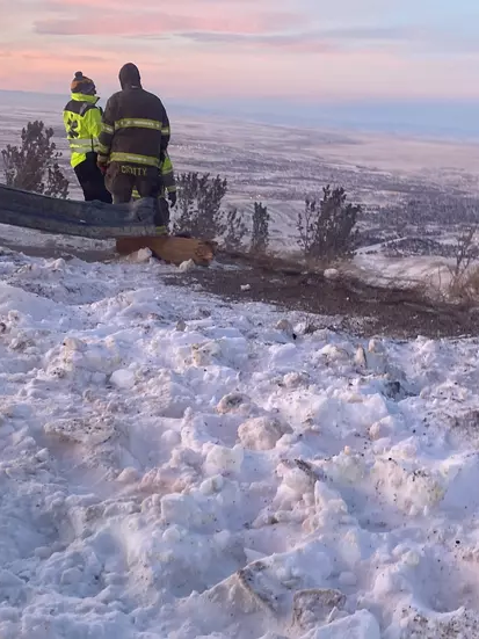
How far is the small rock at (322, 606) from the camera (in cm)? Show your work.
Opposite edges: (292, 601), (345, 601)
True size: about 16.0 cm
Size in pixels = 345 - 292 = 53 px
Focal length: about 890 px
Depth = focal length * true size / size in pixels = 890 * 16.0 / 53 = 268.7 cm
